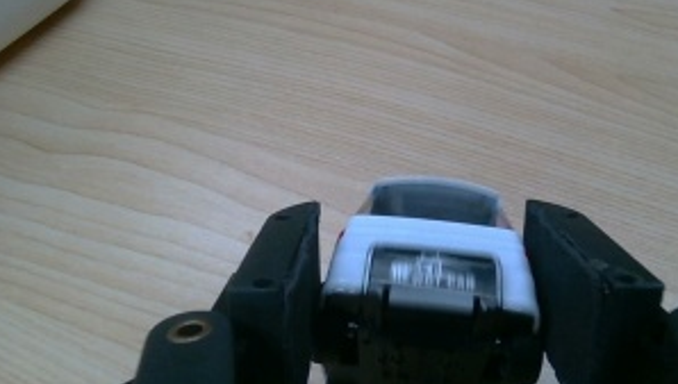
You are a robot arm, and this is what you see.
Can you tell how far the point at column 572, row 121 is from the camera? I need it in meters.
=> 0.195 m
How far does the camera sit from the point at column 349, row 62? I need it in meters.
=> 0.229 m
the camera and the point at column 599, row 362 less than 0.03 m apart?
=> no
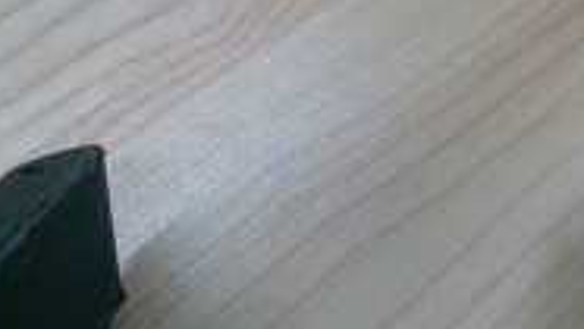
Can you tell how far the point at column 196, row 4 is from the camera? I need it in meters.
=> 0.135 m
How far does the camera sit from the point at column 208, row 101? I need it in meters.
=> 0.126 m
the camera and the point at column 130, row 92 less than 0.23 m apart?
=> yes
